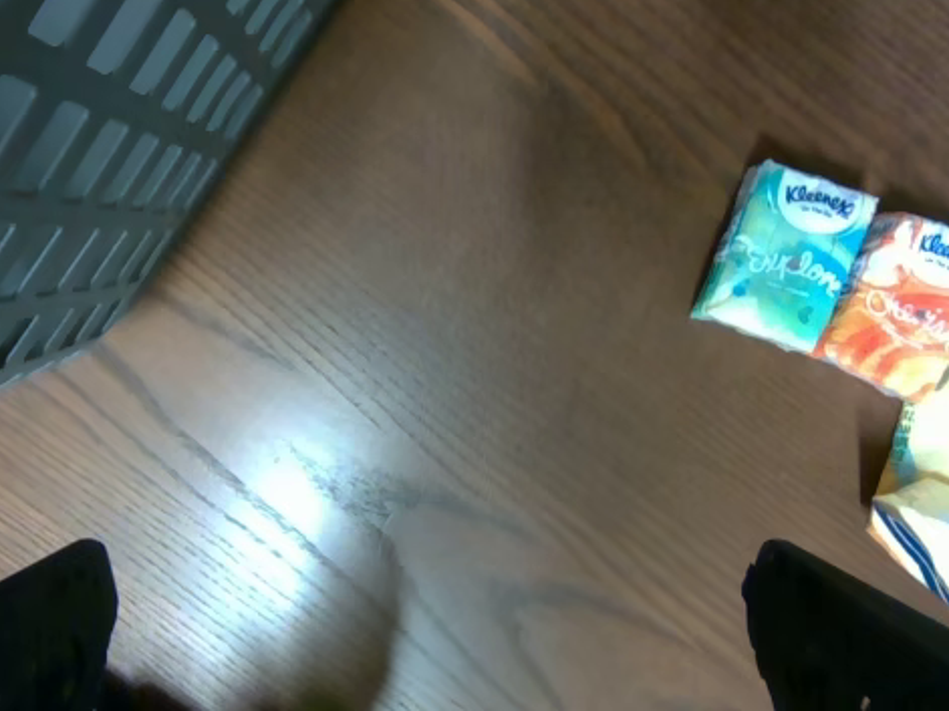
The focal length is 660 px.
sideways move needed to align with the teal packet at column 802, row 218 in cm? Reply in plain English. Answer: Taken left-right from the claw, the teal packet at column 802, row 218 is located 16.4 centimetres right.
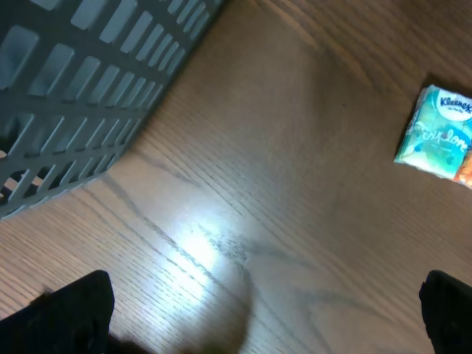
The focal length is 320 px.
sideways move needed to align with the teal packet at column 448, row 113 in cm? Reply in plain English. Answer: Taken left-right from the claw, the teal packet at column 448, row 113 is located 16.4 centimetres right.
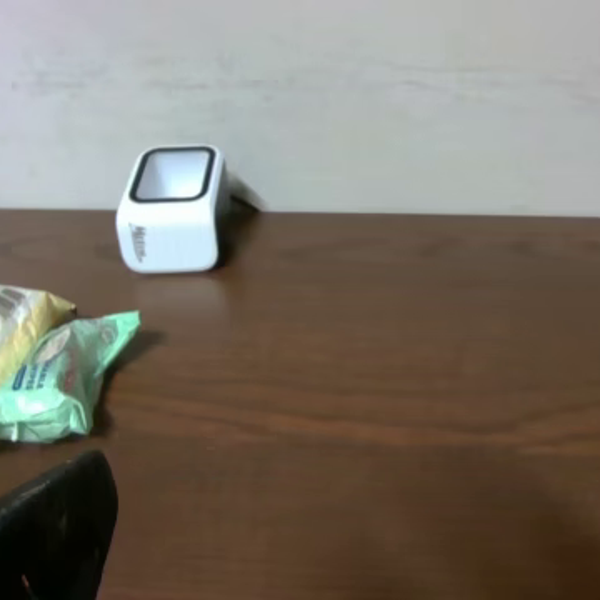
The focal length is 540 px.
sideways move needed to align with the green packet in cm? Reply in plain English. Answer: Taken left-right from the claw, the green packet is located 19.4 centimetres left.
